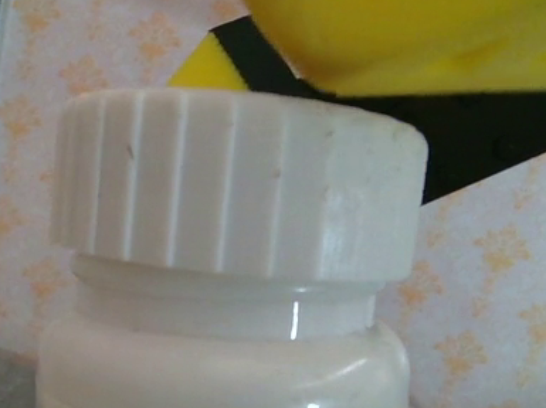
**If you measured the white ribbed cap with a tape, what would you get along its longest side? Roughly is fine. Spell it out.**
four centimetres

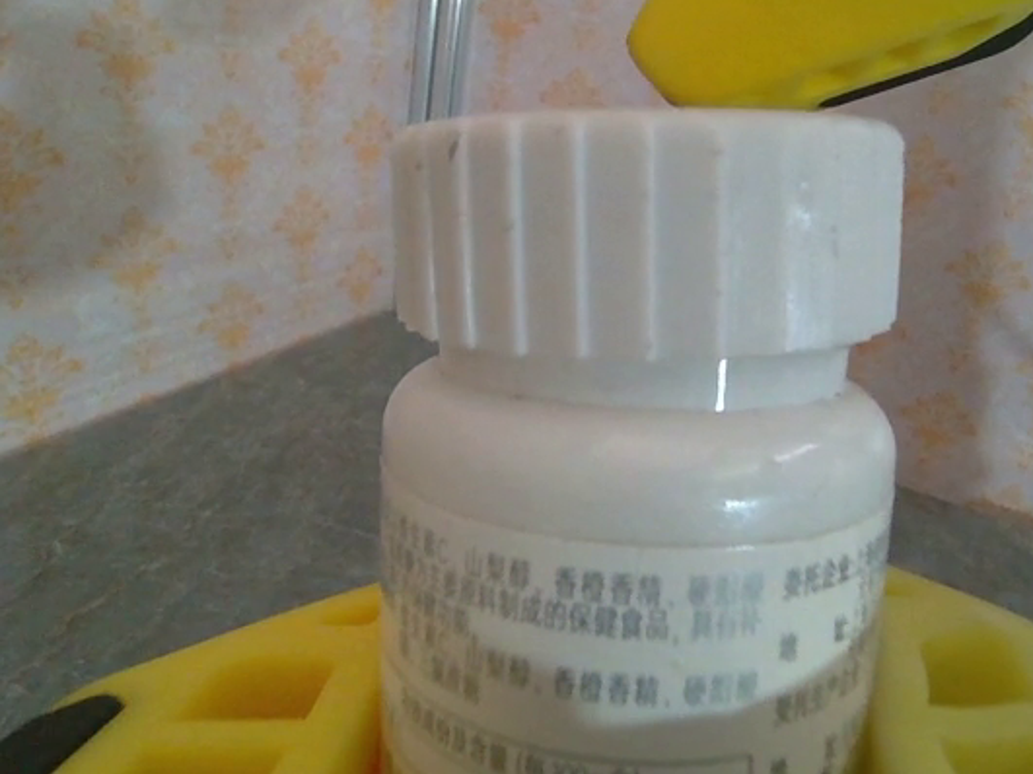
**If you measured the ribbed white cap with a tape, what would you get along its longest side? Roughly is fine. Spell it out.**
four centimetres

